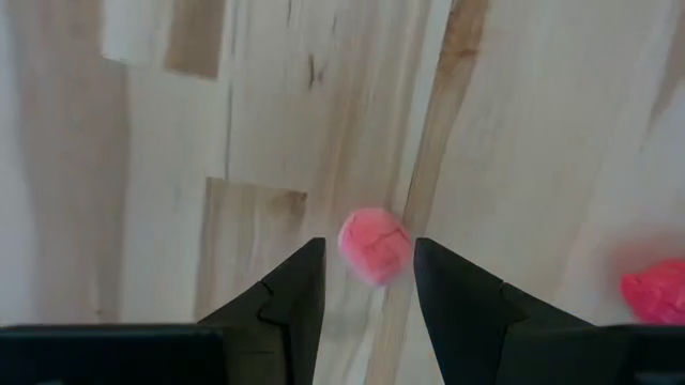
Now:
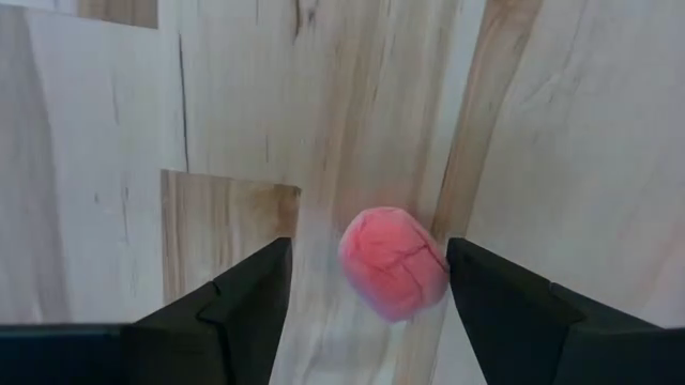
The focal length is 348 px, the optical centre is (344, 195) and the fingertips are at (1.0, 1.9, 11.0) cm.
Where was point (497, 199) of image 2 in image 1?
[448, 203]
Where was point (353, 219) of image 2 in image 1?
[348, 217]
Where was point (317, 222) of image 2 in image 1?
[318, 219]
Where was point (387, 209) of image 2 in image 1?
[372, 209]
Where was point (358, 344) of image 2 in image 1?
[346, 316]
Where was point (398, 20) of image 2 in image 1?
[378, 82]
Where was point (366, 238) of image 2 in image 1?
[357, 230]
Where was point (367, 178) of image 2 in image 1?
[356, 186]
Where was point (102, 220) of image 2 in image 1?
[158, 216]
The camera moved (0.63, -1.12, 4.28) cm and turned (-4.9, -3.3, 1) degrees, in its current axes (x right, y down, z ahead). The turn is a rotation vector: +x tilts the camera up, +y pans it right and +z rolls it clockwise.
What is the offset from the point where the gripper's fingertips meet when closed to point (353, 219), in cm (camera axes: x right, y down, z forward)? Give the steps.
In image 1: (348, 217)
Lens distortion: small
Without the rotation = (348, 217) rotated by (4.9, 3.3, -1) degrees = (368, 187)
Shift in y = 187 - 219 = -32 px
Pixels from centre = 187 - 195 = -8 px
Depth = (focal length * move down - pixels from centre * move ahead) / shift = (348 * (-1.12) - (-8) * 4.28) / (-32) = (-389.76 - (-34.24)) / (-32) = -355.52 / (-32) = 11.1 cm
Right of the camera = (x - centre x) * depth / focal length = (353 - 344) * 11.1 / 348 = 0.3 cm
Down from the camera = (y - centre y) * depth / focal length = (219 - 195) * 11.1 / 348 = 0.8 cm
From the fingertips = (right, down, depth) - fingertips = (0.3, 0.8, 11.1) - (1.0, 1.9, 11.0) = (-0.7, -1.1, 0.1) cm
Would closing now pinch that exact spot? maybe
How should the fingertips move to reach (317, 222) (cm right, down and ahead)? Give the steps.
In image 1: (318, 219)
Lens distortion: small
Without the rotation = (318, 219) rotated by (4.9, 3.3, -1) degrees = (338, 189)
Shift in y = 189 - 222 = -33 px
Pixels from centre = 189 - 195 = -6 px
Depth = (focal length * move down - pixels from centre * move ahead) / shift = (348 * (-1.12) - (-6) * 4.28) / (-33) = (-389.76 - (-25.68)) / (-33) = -364.08 / (-33) = 11.0 cm
Right of the camera = (x - centre x) * depth / focal length = (317 - 344) * 11.0 / 348 = -0.9 cm
Down from the camera = (y - centre y) * depth / focal length = (222 - 195) * 11.0 / 348 = 0.9 cm
From the fingertips = (right, down, depth) - fingertips = (-0.9, 0.9, 11.0) - (1.0, 1.9, 11.0) = (-1.9, -1.0, 0.0) cm
Would closing now pinch that exact spot? yes
